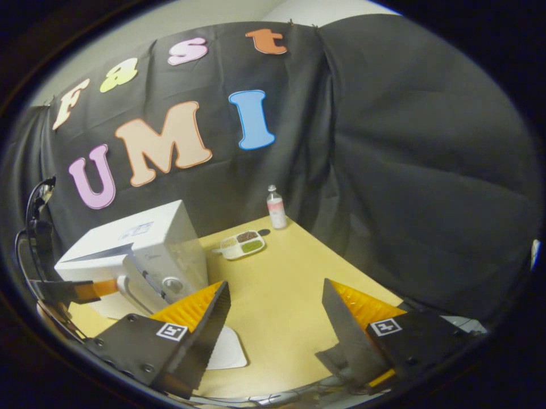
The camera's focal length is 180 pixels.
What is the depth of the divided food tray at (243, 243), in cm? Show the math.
Actual size ≈ 18.0 cm
Edge pixels: (218, 253), (263, 238)
Size in pixels = √((263 − 218)² + (253 − 238)²) = 47 px
Depth = focal length × actual size / size in pixels = 180 × 18.0 / 47 = 68.9 cm
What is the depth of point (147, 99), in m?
0.486
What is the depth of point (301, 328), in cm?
31.3
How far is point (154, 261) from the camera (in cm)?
29.6
